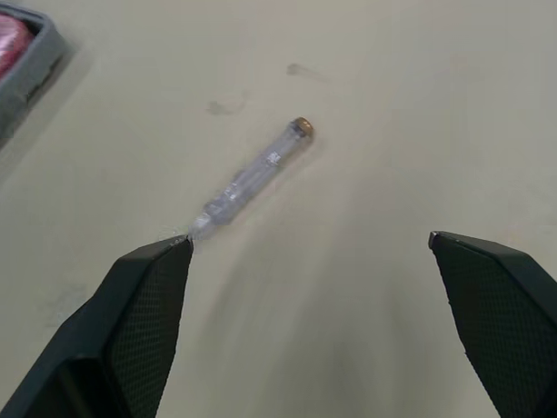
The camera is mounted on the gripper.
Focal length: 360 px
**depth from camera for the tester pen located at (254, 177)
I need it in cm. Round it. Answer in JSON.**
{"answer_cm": 19}

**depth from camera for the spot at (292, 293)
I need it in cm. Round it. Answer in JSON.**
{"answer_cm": 17}

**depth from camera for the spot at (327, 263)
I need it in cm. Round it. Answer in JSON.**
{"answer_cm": 17}

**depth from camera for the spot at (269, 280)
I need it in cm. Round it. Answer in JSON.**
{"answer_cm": 17}

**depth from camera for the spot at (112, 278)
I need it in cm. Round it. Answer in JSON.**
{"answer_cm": 7}

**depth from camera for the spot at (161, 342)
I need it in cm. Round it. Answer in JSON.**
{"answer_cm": 8}

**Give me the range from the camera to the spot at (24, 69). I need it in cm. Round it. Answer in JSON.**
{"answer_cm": 21}

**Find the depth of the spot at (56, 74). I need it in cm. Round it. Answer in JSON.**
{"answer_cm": 23}

